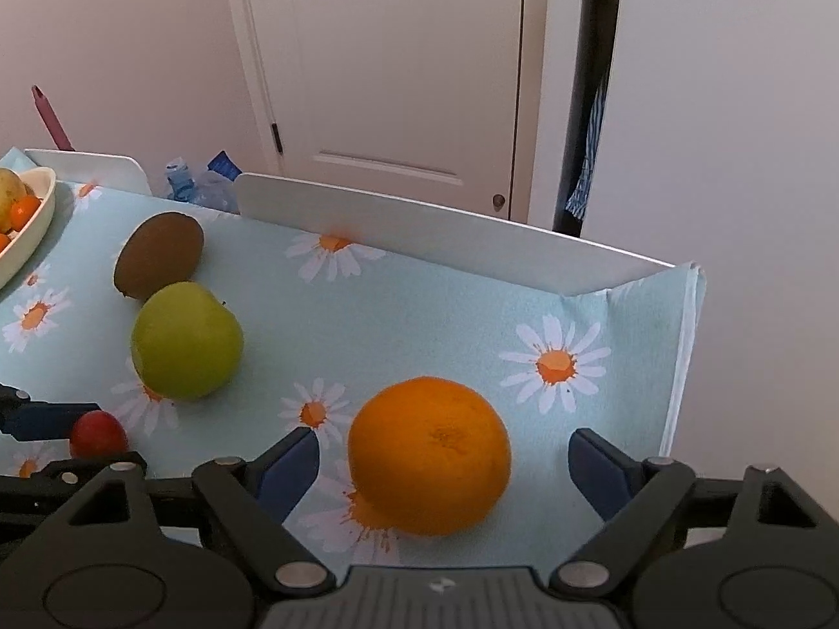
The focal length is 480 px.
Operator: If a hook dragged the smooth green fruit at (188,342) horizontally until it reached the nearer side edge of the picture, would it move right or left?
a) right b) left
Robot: b) left
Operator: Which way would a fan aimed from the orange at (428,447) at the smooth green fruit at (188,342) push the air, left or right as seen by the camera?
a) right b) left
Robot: b) left
